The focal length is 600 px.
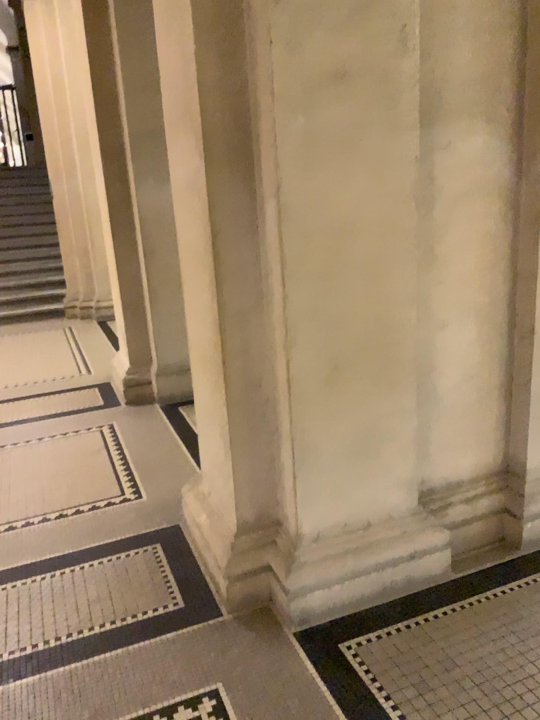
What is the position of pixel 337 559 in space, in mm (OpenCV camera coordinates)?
(255, 771, 2242)

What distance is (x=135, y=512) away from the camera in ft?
10.0

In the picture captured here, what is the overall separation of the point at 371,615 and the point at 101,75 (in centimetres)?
380

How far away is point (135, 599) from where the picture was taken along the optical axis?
2.39 meters

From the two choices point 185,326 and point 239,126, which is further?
point 185,326

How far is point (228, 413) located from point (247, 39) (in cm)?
125

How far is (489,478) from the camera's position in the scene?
104 inches

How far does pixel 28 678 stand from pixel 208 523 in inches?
34.7

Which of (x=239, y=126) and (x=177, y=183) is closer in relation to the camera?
(x=239, y=126)

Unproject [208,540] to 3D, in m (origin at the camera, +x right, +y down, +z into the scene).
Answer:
(-0.26, 0.80, 2.58)

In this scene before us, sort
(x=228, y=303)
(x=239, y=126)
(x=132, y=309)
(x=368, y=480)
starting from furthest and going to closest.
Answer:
(x=132, y=309) → (x=368, y=480) → (x=228, y=303) → (x=239, y=126)

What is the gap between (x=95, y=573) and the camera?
257 cm

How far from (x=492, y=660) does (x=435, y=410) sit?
910 mm

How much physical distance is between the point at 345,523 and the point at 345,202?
3.88 feet

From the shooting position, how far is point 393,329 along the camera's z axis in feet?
7.15

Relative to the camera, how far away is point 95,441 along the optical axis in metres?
3.94

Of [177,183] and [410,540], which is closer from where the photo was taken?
[177,183]

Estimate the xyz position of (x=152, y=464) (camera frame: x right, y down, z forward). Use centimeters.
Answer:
(-69, 66, 357)

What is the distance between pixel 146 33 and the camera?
4.02 m

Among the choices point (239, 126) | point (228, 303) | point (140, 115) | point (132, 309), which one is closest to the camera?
point (239, 126)

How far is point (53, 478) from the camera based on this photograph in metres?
3.47

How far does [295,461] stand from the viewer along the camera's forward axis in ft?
7.26

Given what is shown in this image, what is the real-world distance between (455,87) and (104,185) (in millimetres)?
2993
